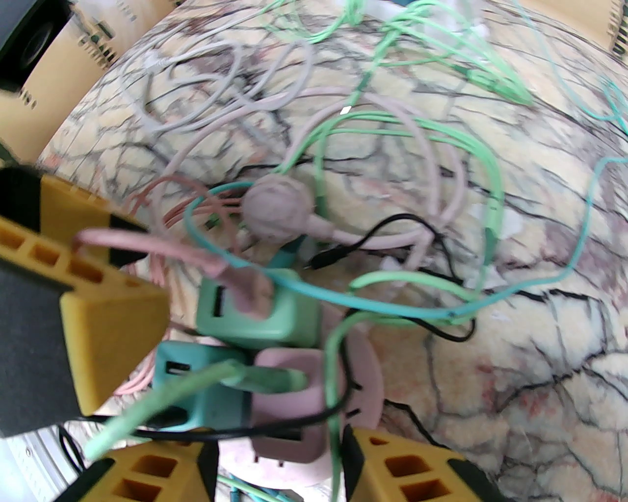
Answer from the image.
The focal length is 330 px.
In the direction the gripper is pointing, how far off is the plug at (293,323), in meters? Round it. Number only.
0.03

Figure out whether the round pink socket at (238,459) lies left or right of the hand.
left

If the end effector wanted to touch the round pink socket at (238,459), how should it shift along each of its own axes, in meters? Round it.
0.02 left, 0.07 down and 0.02 forward

